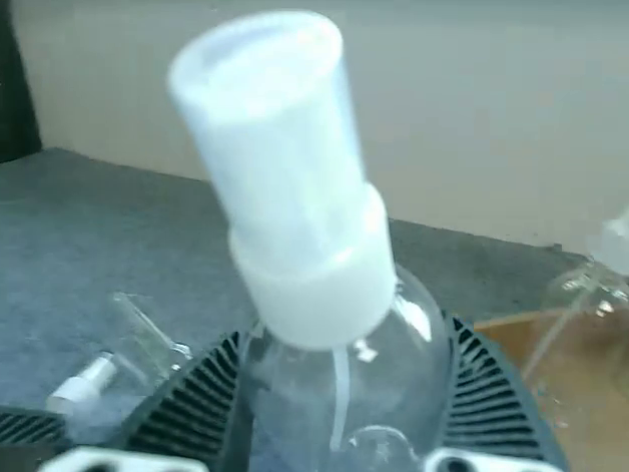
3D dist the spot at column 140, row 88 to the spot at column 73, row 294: 32cm
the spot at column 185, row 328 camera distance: 33cm
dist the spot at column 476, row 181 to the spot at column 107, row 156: 52cm
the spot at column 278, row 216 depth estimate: 7cm
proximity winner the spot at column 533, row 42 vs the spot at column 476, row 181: The spot at column 533, row 42
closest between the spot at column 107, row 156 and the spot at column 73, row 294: The spot at column 73, row 294
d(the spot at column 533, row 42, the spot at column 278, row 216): 39cm
